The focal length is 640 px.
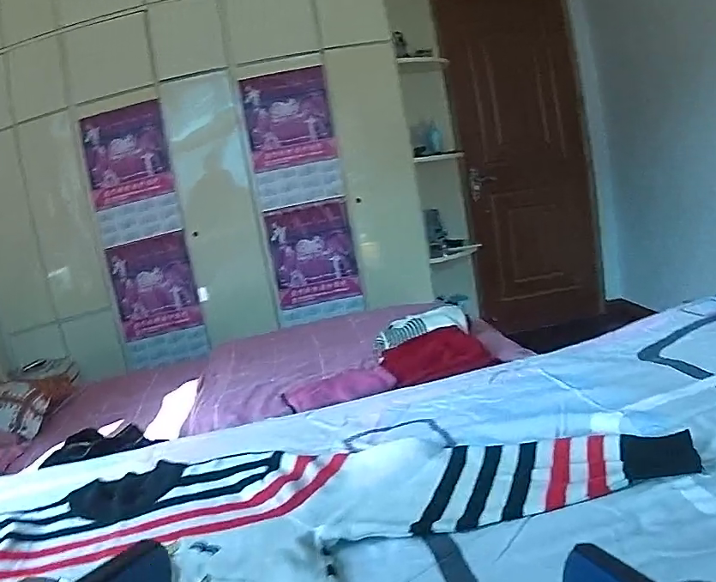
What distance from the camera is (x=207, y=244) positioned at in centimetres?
289.6

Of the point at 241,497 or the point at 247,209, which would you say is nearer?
the point at 241,497

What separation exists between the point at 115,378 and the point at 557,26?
10.080ft

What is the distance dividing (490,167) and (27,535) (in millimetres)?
3294

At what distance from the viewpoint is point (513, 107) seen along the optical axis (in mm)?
3519

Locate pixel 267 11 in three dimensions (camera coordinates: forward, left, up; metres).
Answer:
(2.750, 0.413, 1.304)

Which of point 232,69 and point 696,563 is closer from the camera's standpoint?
point 696,563

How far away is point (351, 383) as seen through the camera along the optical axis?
1580 millimetres

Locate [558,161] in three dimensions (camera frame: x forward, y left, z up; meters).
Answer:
(3.622, -1.170, 0.791)

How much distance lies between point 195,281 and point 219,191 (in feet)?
1.393

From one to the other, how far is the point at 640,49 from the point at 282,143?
1914mm

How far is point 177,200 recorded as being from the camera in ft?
9.308

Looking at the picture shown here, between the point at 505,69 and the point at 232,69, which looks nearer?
the point at 232,69

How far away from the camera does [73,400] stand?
221.9 centimetres

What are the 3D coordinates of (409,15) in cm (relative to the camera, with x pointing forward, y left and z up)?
(326.6, -26.7, 151.2)

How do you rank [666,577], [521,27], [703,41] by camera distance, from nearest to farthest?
[666,577] < [703,41] < [521,27]

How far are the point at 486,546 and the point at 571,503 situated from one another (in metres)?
0.088

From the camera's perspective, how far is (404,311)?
2.430m

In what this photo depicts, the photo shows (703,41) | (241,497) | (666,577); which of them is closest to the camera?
(666,577)

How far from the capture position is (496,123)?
3.512 m

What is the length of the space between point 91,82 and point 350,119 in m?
1.212

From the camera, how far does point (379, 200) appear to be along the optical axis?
300.5cm

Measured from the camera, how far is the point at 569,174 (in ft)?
11.958
